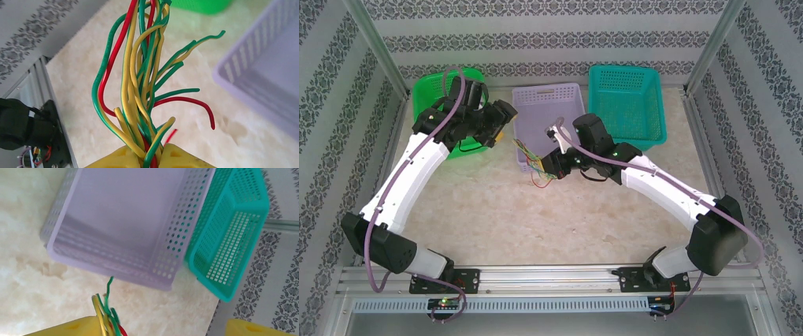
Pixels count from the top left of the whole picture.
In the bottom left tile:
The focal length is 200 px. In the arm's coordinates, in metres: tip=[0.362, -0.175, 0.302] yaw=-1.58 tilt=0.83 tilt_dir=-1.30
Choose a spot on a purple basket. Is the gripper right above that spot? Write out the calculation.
Purple basket: pixel (129, 205)
Spot straight below the gripper: (16, 242)
Gap right in the picture: about 0.194 m
Gap up in the picture: about 0.049 m
Picture right, in the arm's axes = (cos(yaw), sin(yaw)) = (cos(-1.58), sin(-1.58)) = (-0.009, -1.000)
Picture up, in the arm's axes = (-sin(yaw), cos(yaw)) = (1.000, -0.009)
Move = gap right * picture right + gap up * picture up = 0.194 * (-0.009, -1.000) + 0.049 * (1.000, -0.009) = (0.047, -0.194) m
Target = tip + move = (0.362, -0.175) + (0.047, -0.194) = (0.409, -0.369) m
Length of the move = sqrt(0.047^2 + (-0.194)^2) = 0.200 m
Lined up (within 0.02 m)? 0.200 >= 0.02, so no
